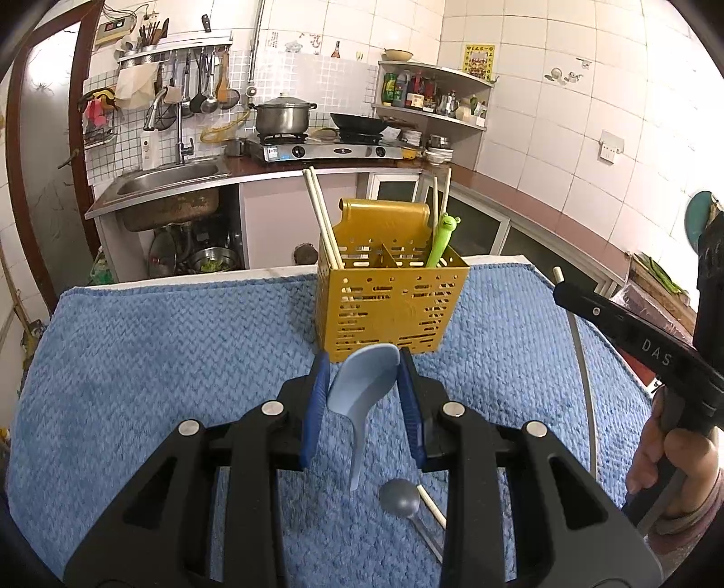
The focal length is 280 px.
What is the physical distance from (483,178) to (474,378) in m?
1.52

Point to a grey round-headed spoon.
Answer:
(401, 498)

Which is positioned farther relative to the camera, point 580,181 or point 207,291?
point 580,181

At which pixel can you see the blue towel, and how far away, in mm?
(159, 353), 275 mm

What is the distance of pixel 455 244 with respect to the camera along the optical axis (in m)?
1.34

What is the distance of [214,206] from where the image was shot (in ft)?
3.22

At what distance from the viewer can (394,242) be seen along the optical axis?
33.2 cm

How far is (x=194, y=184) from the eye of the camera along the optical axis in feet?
2.60

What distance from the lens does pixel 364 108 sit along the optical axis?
1558 mm

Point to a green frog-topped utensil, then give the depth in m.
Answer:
(441, 240), 0.321 m

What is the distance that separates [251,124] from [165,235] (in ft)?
2.49

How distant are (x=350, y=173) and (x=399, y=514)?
4.106ft

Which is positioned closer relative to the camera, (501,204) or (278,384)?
(278,384)

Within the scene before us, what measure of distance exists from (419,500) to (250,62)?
5.598 feet

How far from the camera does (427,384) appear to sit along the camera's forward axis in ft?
0.30

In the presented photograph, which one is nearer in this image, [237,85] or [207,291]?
[207,291]

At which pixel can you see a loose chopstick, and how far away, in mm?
[432,507], 189 mm

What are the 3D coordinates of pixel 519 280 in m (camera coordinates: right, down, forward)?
(0.351, -0.017, 0.551)

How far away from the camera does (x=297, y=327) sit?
35.6 centimetres

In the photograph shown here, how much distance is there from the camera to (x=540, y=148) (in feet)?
4.06

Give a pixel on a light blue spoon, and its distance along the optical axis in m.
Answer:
(362, 394), 0.116 m

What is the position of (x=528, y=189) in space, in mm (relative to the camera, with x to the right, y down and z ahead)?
(1006, -600, 1397)

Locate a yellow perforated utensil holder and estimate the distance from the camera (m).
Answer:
[389,308], 0.288 m
